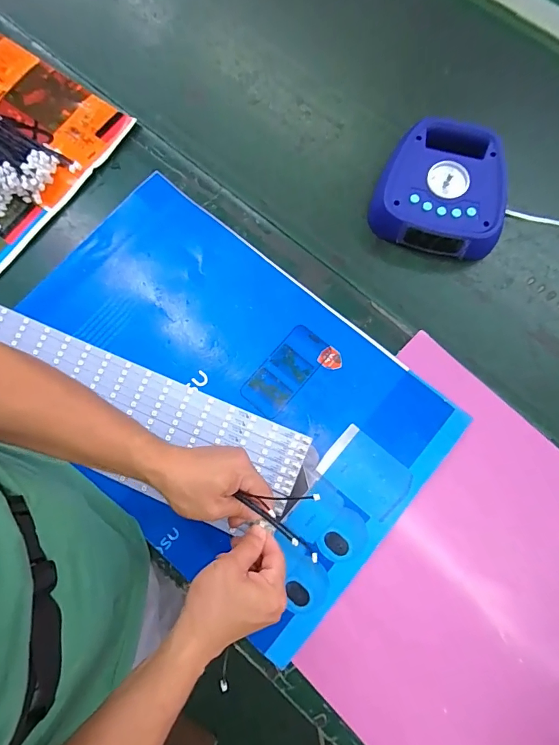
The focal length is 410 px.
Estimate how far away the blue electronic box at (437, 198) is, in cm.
52.6
